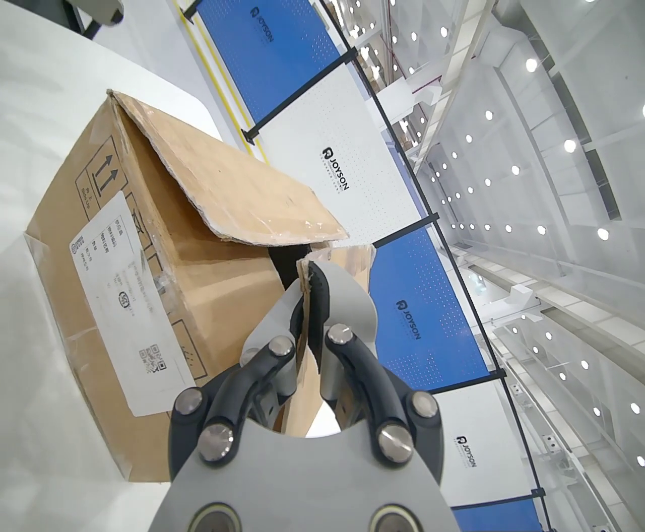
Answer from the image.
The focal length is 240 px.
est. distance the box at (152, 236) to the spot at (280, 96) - 248.9 cm.
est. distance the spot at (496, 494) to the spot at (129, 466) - 340.4 cm.
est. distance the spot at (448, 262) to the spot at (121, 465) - 224.4 cm.
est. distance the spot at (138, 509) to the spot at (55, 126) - 39.7 cm.
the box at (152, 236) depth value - 12.7 cm.
